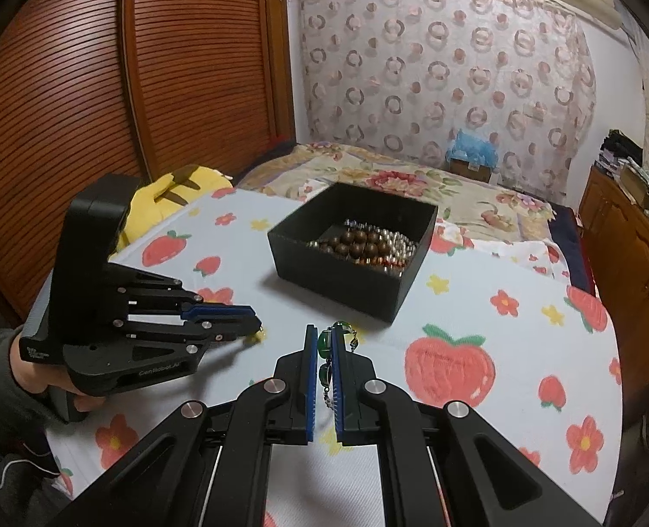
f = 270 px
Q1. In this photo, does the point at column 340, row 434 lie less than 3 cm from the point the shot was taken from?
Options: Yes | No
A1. No

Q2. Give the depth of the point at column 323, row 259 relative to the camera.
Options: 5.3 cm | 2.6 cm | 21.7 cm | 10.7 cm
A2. 21.7 cm

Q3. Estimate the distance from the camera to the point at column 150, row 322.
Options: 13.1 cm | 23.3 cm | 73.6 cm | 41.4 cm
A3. 23.3 cm

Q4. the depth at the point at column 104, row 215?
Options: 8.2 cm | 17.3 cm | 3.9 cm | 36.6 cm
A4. 8.2 cm

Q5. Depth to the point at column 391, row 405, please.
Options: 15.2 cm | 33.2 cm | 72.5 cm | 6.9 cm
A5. 6.9 cm

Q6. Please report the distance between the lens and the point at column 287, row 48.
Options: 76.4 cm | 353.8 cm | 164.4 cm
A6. 164.4 cm

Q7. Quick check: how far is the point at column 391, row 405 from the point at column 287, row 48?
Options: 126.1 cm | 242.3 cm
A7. 242.3 cm

